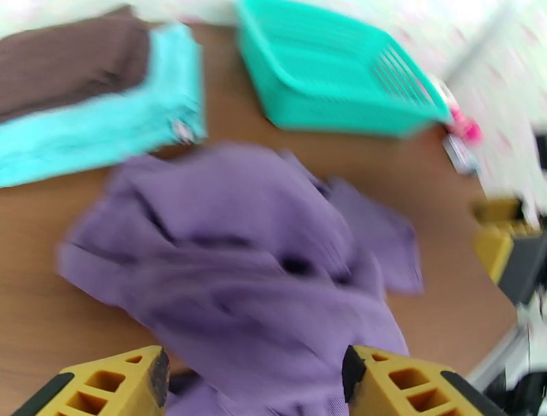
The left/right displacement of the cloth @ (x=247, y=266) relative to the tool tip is 1.1 centimeters to the left.
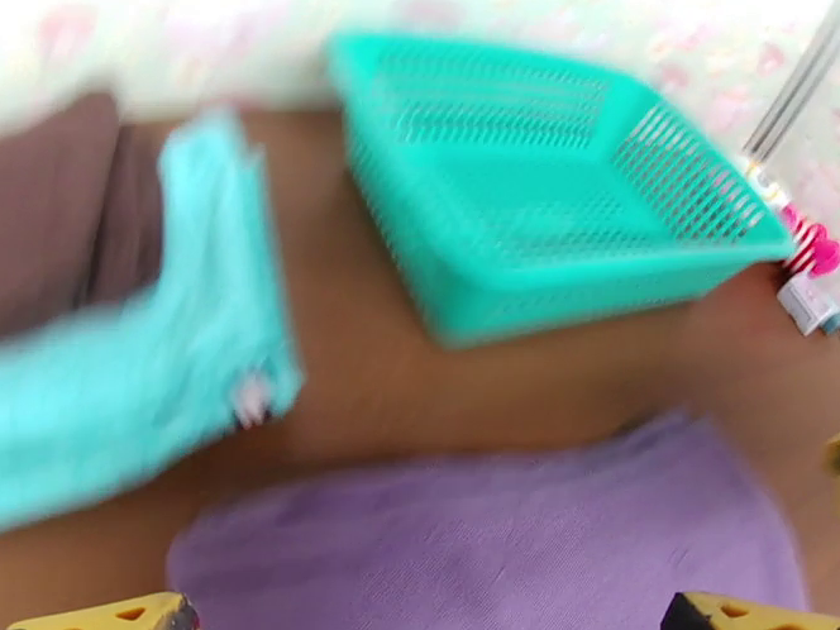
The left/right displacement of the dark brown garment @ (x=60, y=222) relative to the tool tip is 19.7 centimeters to the left.
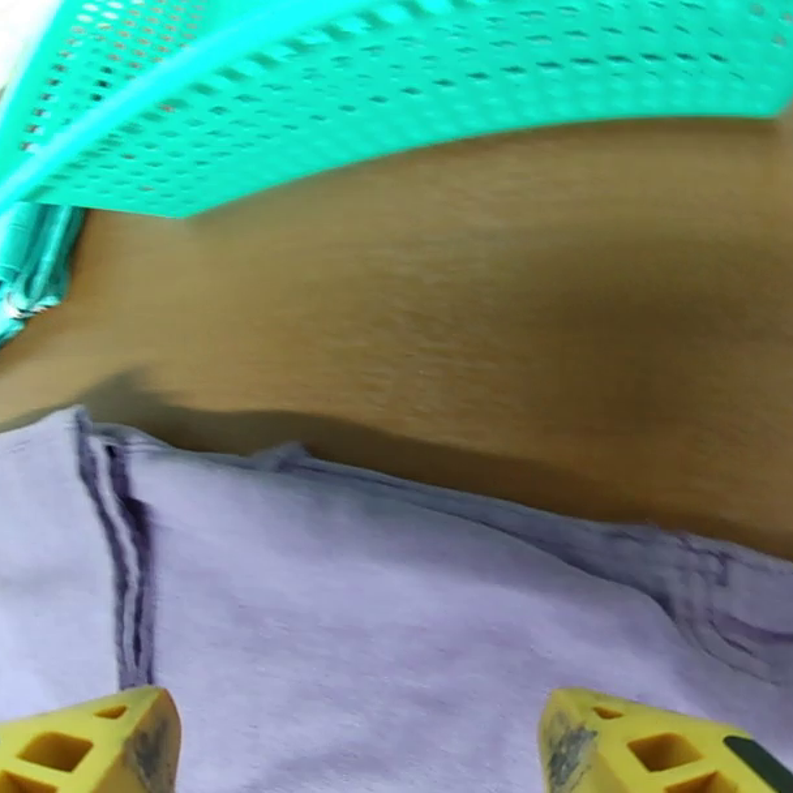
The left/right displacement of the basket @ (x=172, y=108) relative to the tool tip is 6.1 centimeters to the left.
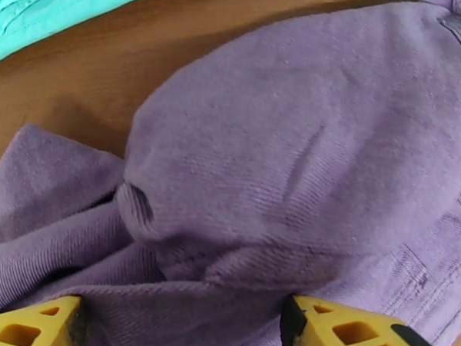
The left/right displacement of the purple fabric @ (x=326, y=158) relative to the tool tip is 4.1 centimeters to the right.
